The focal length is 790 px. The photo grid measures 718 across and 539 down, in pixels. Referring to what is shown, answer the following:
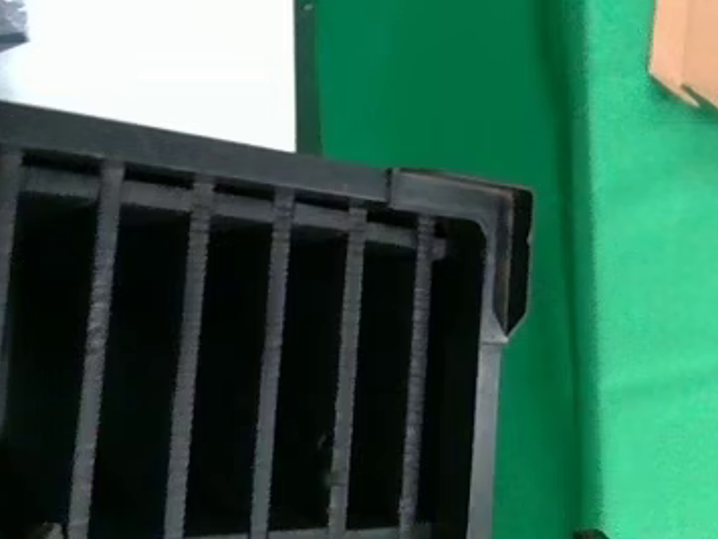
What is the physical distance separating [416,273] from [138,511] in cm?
16.4

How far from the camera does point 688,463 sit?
2.548ft

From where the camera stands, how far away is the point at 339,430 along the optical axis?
1.174ft

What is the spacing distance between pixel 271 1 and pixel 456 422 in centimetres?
27.7

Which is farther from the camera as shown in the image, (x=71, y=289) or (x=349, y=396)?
(x=349, y=396)

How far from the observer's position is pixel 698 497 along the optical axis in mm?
788

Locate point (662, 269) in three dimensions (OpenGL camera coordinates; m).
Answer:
(0.274, 0.001, -0.754)

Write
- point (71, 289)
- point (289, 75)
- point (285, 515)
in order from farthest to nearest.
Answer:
point (289, 75) > point (285, 515) > point (71, 289)

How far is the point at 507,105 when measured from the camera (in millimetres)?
753

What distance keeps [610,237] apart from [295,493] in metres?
0.445

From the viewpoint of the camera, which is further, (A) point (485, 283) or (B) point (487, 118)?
(B) point (487, 118)

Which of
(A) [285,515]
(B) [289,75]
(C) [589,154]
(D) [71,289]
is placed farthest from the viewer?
(C) [589,154]

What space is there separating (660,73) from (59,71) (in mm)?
554

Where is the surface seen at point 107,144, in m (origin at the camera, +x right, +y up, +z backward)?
(-0.090, 0.045, -0.273)

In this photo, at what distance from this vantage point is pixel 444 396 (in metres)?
0.388

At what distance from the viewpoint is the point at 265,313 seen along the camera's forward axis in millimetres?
339

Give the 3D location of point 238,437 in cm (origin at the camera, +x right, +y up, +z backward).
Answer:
(-5.2, -7.2, -34.1)

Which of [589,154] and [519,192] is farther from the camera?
[589,154]

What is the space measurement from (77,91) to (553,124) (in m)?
0.447

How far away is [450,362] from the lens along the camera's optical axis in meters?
0.387

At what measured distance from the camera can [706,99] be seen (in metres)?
0.766

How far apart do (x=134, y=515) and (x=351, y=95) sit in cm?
68.8

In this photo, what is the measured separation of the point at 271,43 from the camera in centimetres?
48.2
